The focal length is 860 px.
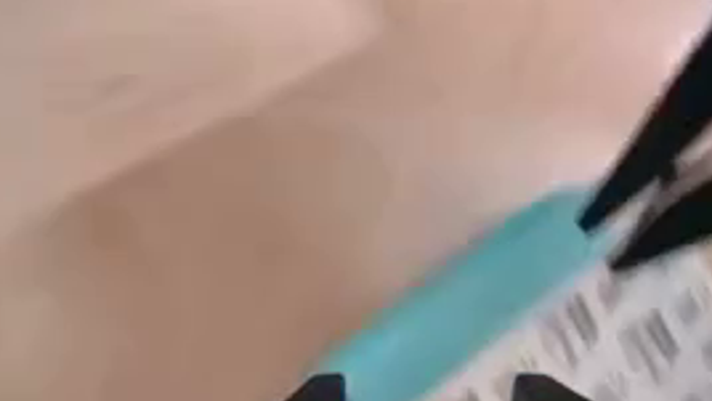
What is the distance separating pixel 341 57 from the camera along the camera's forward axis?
18.4 centimetres

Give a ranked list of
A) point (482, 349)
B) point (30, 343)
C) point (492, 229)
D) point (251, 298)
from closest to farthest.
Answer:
point (30, 343) → point (251, 298) → point (482, 349) → point (492, 229)

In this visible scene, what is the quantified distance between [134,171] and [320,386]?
0.060 metres

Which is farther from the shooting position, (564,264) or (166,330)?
(564,264)

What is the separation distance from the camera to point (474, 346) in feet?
0.549

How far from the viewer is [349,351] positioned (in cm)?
15.0

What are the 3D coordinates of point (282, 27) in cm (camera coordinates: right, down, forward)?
(-1.5, -3.5, 17.8)

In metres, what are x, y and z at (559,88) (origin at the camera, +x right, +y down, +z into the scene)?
(0.053, -0.029, 0.229)

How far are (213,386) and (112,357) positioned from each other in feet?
0.055

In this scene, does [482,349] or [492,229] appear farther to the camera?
[492,229]

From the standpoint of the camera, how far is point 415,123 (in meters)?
0.189

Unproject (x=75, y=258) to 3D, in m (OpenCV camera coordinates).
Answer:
(-0.043, 0.009, 0.130)

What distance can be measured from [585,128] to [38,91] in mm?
142

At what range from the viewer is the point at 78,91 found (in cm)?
14.3

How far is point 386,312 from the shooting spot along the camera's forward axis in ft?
0.528

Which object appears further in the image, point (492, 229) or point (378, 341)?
point (492, 229)

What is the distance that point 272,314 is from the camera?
0.481 ft

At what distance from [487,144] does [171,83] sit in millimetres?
78

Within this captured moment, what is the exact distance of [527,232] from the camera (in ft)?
0.629

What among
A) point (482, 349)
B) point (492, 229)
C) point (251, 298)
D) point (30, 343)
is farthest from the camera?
point (492, 229)

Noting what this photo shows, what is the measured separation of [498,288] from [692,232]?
47 millimetres

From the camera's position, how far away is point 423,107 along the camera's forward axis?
19.3 centimetres
